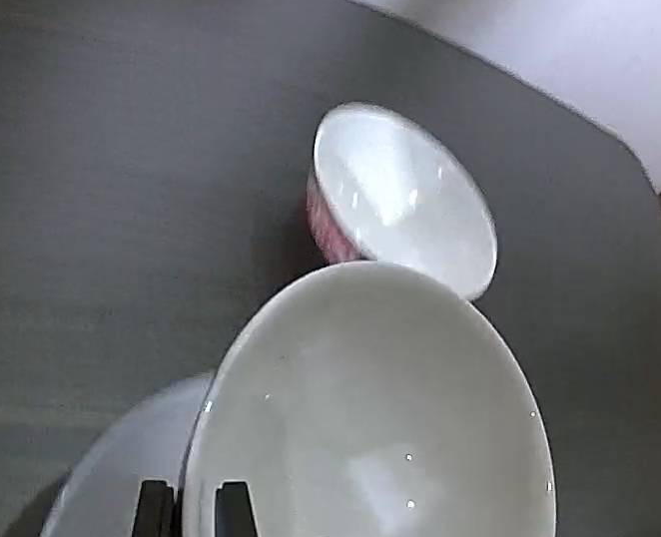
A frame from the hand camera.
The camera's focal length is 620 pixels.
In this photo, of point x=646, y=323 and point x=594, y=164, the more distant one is point x=594, y=164.
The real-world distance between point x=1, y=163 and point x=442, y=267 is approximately 8.4 in.
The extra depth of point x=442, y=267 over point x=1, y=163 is 3.1 in.
